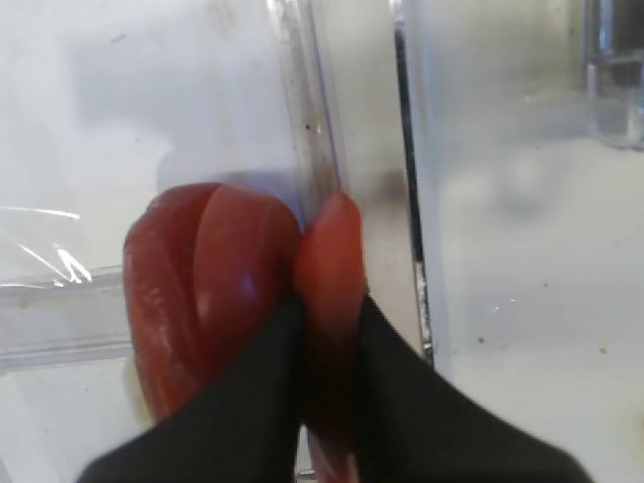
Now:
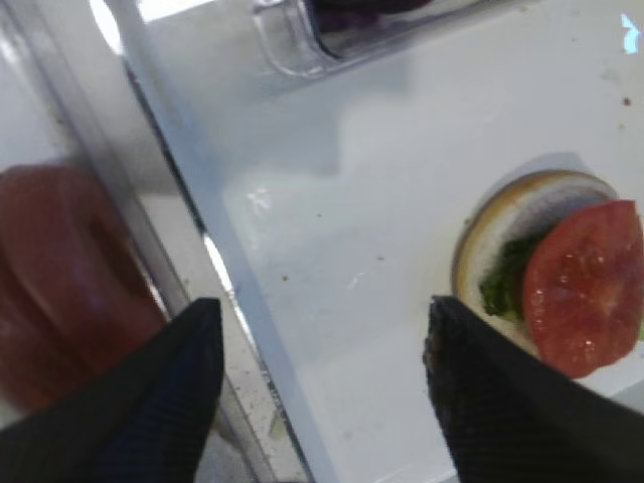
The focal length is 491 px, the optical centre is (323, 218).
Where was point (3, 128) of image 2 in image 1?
[250, 121]
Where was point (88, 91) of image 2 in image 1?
[339, 99]
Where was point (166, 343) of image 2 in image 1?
on the gripper
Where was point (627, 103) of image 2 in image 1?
out of view
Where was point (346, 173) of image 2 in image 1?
[596, 245]
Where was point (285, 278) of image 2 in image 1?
[483, 340]
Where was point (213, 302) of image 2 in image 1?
on the gripper
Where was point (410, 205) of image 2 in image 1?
out of view
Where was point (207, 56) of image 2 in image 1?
[475, 83]
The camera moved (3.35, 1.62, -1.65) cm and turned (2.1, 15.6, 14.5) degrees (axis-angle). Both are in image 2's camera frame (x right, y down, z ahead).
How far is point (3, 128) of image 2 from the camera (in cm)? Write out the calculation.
In image 1: (250, 121)
Lens distortion: small
Corrected for the turn = (250, 121) rotated by (-2.1, -15.6, -14.5) degrees = (84, 173)
Shift in x = 84 - 3 = 81 px
Pixels from centre = 84 - 323 = -239 px
Depth = (focal length × move right - pixels from centre × move ahead) / shift = (491 × 3.35 - (-239) × (-1.65)) / 81 = (1644.85 - 394.35) / 81 = 1250.5 / 81 = 15.4 cm
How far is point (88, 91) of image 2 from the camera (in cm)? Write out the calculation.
In image 1: (339, 99)
Lens distortion: small
Corrected for the turn = (339, 99) rotated by (-2.1, -15.6, -14.5) degrees = (175, 131)
Shift in x = 175 - 88 = 87 px
Pixels from centre = 175 - 323 = -148 px
Depth = (focal length × move right - pixels from centre × move ahead) / shift = (491 × 3.35 - (-148) × (-1.65)) / 87 = (1644.85 - 244.2) / 87 = 1400.65 / 87 = 16.1 cm
